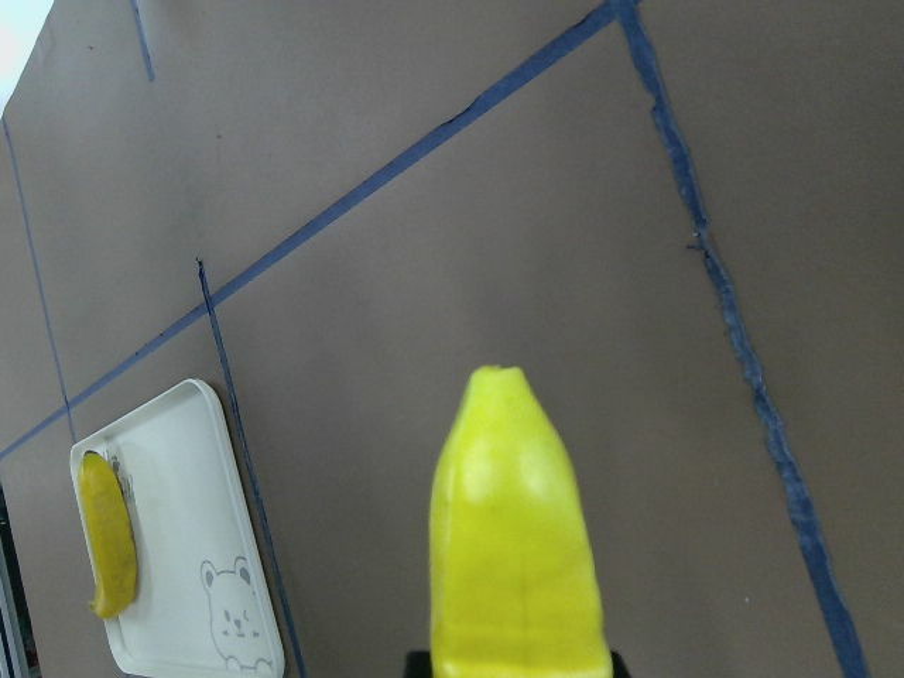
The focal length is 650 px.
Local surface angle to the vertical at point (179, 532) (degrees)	90
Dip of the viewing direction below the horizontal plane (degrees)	48
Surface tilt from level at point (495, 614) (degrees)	35
